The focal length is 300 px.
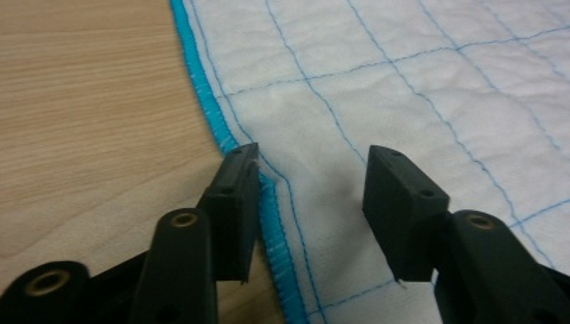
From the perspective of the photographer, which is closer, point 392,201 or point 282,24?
point 392,201

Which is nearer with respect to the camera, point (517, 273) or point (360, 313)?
point (517, 273)

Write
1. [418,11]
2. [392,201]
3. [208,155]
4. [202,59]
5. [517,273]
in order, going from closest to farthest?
[517,273]
[392,201]
[208,155]
[202,59]
[418,11]

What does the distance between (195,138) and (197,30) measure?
0.07m

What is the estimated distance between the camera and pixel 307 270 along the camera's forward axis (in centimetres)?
10.0

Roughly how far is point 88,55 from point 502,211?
18.8cm

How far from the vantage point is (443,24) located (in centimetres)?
17.8

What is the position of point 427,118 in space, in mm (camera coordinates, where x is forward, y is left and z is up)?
(140, -66, 20)

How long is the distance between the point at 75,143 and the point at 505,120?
0.618ft

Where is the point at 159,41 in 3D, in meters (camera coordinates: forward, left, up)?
(0.144, 0.060, 0.058)

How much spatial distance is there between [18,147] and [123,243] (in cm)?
5.6

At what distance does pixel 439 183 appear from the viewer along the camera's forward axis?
122 mm

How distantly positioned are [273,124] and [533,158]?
11.8 cm

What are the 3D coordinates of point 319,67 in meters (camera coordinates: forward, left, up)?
(0.148, -0.017, 0.046)

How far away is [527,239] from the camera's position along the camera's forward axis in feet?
0.38

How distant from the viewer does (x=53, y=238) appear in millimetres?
96

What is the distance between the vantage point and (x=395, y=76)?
0.496ft

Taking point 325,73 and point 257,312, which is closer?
point 257,312

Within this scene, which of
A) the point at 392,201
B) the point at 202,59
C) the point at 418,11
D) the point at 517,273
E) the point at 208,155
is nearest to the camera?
the point at 517,273

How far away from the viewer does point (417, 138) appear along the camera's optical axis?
133 millimetres

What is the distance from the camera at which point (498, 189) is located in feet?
0.41

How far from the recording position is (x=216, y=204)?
7.0 centimetres
